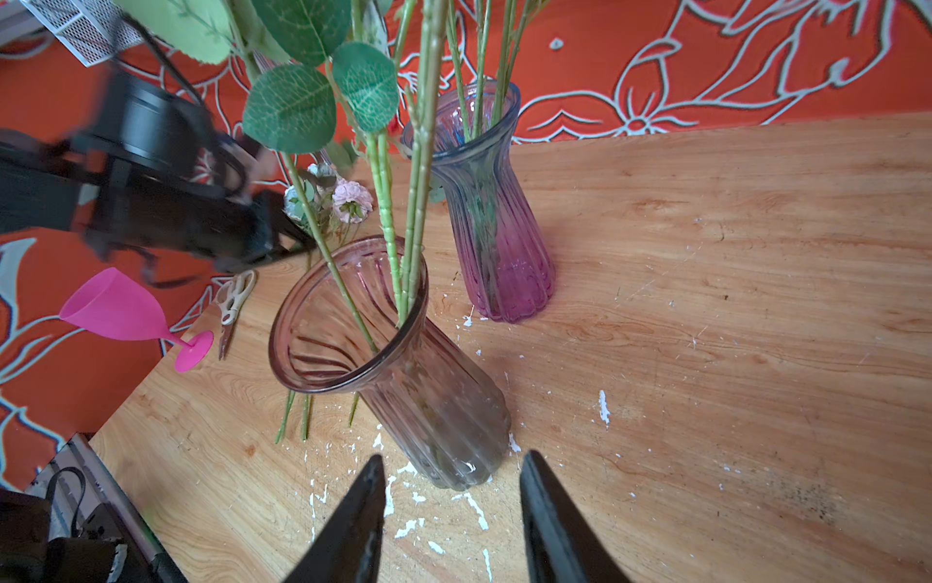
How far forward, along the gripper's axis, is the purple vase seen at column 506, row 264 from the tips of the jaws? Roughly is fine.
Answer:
25 cm.
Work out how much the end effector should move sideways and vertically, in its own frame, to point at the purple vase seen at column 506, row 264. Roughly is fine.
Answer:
Right: 5 cm; down: 4 cm.
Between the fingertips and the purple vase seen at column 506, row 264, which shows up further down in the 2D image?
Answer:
The fingertips.
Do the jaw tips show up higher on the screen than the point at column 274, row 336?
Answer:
No.
